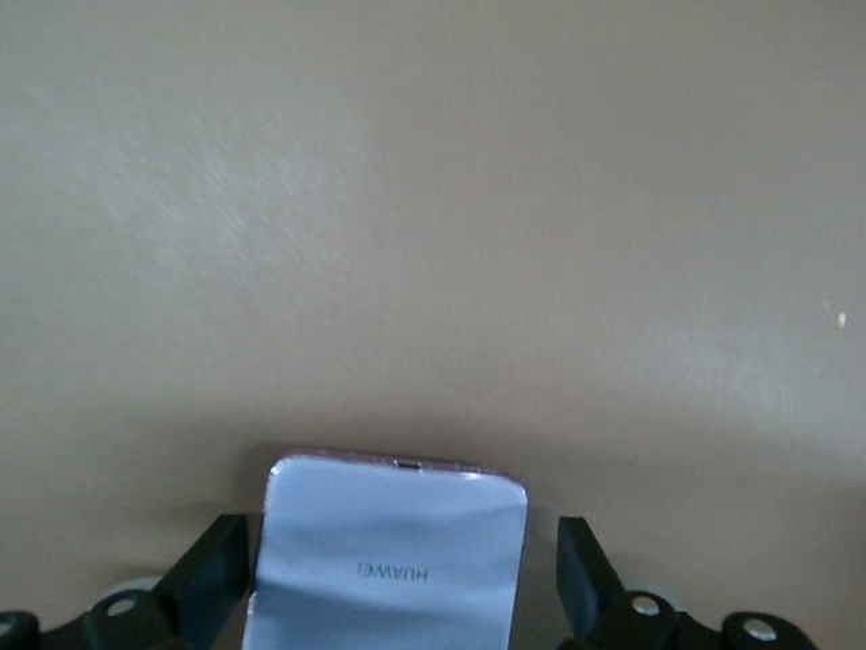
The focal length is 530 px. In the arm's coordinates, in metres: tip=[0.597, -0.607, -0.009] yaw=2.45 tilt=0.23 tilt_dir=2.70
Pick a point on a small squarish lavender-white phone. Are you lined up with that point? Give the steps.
Small squarish lavender-white phone: pixel (389, 554)
Going straight down, the gripper lands at: (404, 529)
Offset right in the picture ≈ -0.008 m
Offset up in the picture ≈ 0.004 m
Picture right, in the arm's axes = (cos(yaw), sin(yaw)) = (cos(2.45), sin(2.45)) = (-0.770, 0.638)
Picture up, in the arm's axes = (-sin(yaw), cos(yaw)) = (-0.638, -0.770)
Move = offset right × picture right + offset up × picture up = -0.008 × (-0.770, 0.638) + 0.004 × (-0.638, -0.770) = (0.004, -0.008) m
Goal = tip + move = (0.597, -0.607) + (0.004, -0.008) = (0.601, -0.615) m
Distance to move = √(0.004² + (-0.008)²) = 0.009 m
Lined up (within 0.02 m)? 0.009 < 0.02, so yes
